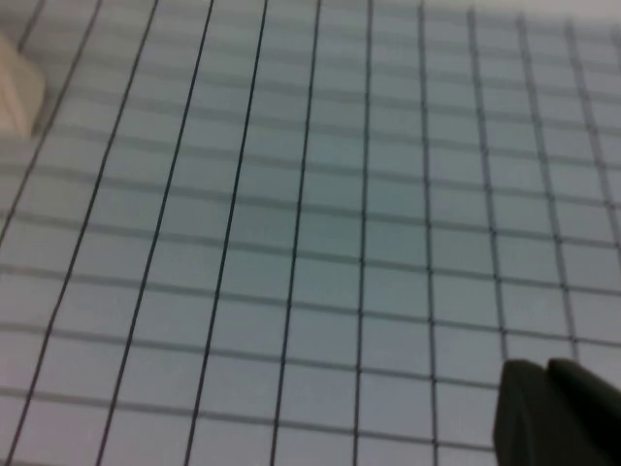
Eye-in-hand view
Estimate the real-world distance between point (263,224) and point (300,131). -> Roughly 9.6 cm.
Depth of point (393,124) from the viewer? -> Roughly 49.5 cm.
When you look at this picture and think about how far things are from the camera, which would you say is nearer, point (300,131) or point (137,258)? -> Point (137,258).
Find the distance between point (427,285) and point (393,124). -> Roughly 15.0 cm.
